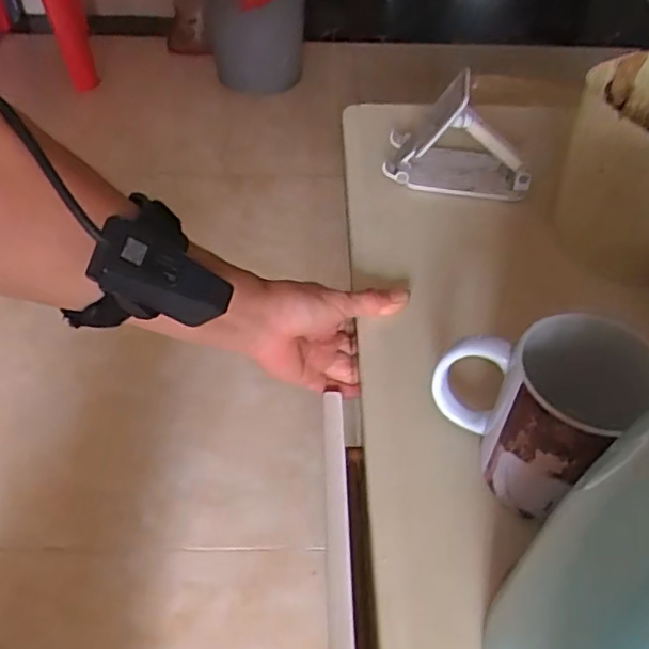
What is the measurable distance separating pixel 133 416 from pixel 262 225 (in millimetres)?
477

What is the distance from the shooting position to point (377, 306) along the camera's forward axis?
0.47m

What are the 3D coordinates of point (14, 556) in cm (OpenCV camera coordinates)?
(-37.2, 27.9, 77.2)

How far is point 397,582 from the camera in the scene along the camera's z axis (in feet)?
1.24

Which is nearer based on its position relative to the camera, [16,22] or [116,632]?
[116,632]

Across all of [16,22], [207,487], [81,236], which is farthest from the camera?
[16,22]

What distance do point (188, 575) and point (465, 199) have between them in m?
0.54

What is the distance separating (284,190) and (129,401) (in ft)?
1.84

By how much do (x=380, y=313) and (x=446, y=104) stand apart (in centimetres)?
23.1

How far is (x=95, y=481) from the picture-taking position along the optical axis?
85.3 centimetres

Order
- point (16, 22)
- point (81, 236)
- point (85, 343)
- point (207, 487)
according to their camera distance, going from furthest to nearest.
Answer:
1. point (16, 22)
2. point (85, 343)
3. point (207, 487)
4. point (81, 236)

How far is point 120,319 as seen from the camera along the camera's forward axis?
35.9cm

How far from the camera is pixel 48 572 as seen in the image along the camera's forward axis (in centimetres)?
76.4

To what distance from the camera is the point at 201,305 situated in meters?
0.33

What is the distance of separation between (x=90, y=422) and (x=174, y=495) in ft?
0.59

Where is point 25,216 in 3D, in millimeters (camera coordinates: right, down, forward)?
(-136, -49, 292)

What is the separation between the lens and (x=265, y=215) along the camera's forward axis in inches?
48.59

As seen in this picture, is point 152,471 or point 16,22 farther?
point 16,22

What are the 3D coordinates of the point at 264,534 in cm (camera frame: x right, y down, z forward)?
(-7.5, 26.1, 80.0)

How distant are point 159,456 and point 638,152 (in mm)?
694

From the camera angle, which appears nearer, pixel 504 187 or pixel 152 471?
pixel 504 187

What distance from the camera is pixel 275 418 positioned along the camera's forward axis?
90.9 cm

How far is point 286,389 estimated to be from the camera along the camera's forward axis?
0.92m
